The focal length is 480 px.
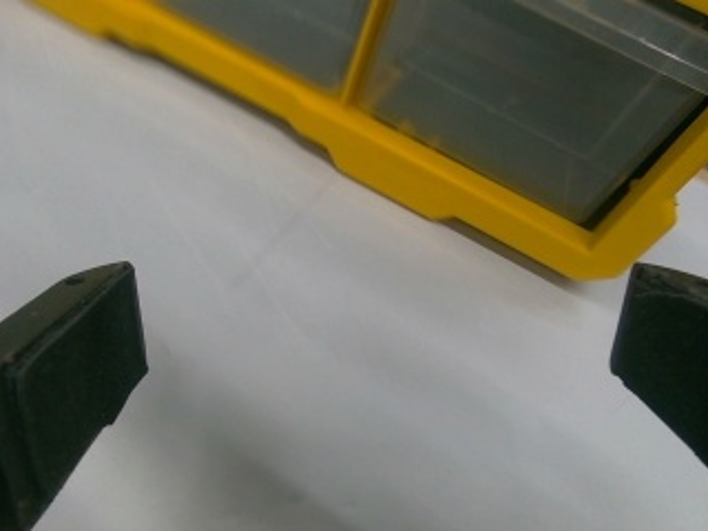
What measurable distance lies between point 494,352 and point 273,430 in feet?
0.285

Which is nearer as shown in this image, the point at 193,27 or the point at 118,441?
the point at 118,441

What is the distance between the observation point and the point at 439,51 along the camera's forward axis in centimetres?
18.4

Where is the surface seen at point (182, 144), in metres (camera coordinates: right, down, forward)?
(-0.073, -0.051, 0.202)

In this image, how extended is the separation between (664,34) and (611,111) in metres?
0.029

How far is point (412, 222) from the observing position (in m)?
0.213

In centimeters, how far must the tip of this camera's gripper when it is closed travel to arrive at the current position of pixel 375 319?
6.0

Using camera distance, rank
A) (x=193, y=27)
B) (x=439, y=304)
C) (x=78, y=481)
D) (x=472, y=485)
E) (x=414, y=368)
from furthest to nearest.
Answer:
(x=193, y=27) → (x=439, y=304) → (x=414, y=368) → (x=472, y=485) → (x=78, y=481)

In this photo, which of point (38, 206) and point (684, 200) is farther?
point (684, 200)

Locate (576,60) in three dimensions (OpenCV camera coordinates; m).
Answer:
(0.076, -0.070, 0.167)

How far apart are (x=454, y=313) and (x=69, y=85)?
0.192 metres

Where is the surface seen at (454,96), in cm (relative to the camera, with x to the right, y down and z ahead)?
(4.0, -6.7, 19.2)

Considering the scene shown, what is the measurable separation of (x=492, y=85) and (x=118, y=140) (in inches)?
5.91

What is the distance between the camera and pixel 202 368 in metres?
0.140

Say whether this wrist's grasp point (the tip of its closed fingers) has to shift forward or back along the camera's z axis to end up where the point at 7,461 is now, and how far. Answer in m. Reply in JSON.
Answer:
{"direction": "back", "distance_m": 0.057}

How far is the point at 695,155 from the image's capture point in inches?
6.36

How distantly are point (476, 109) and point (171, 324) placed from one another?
5.49 inches

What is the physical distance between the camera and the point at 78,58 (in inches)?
8.68

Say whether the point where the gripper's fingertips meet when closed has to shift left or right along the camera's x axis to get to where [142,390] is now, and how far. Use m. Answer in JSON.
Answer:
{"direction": "left", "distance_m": 0.063}

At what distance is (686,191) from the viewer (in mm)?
320

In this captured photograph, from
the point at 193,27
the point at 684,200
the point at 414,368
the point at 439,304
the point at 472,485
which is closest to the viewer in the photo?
the point at 472,485

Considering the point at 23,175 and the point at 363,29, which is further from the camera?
the point at 363,29

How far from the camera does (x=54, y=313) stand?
6.8cm

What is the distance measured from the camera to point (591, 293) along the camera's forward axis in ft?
0.713

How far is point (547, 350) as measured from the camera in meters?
0.186

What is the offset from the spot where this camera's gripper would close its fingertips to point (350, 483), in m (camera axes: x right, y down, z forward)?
(-0.006, 0.051, 0.019)

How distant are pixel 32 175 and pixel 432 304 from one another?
0.506 feet
